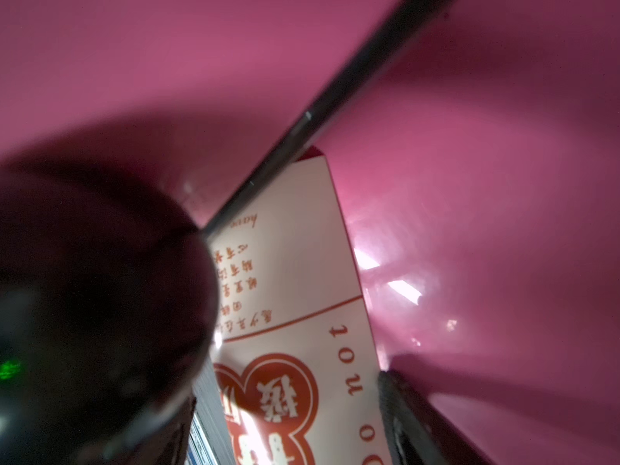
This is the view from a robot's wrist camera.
1. At what distance from the camera does pixel (574, 191) appear?
2.1 inches.
2. In this image, is pixel (435, 419) over 5 inches away from the camera?
No.
3. How long would a straight line from pixel (195, 369) to pixel (365, 344) be?
2.3 inches.
